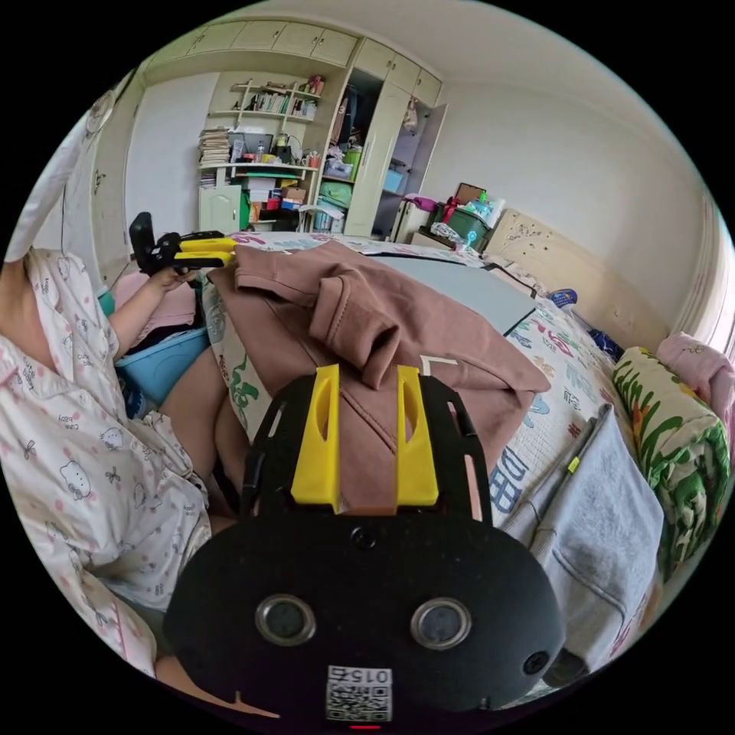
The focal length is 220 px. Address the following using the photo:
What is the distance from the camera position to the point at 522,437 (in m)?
0.313

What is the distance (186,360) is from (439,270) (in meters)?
1.132

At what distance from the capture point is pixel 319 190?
7.163 feet

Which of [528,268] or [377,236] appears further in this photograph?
[377,236]

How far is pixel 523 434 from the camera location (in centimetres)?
31.8

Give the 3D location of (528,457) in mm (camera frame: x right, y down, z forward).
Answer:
(262, 136, 285)

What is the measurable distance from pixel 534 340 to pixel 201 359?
110.4cm

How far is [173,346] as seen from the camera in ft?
2.027

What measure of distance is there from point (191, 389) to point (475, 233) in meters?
2.769

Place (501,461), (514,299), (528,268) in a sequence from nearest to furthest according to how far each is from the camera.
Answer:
(501,461) < (514,299) < (528,268)

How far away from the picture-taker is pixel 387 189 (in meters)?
2.640

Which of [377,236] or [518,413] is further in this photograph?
[377,236]

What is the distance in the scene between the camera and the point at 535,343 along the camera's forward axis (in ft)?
2.043

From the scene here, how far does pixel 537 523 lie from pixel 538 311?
127.5 centimetres

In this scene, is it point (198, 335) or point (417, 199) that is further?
point (417, 199)

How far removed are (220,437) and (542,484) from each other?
742 millimetres

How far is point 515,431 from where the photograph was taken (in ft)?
0.993

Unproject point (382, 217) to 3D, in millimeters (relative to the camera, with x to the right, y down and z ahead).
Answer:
(222, -2569, 3021)

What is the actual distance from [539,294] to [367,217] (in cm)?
252.9

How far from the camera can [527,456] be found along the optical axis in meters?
0.285

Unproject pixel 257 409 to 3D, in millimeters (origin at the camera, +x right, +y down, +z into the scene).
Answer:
(-181, 58, 326)

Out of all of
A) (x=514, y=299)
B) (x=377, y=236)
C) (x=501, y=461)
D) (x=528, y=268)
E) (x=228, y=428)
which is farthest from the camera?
(x=377, y=236)

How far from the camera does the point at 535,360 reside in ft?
1.729
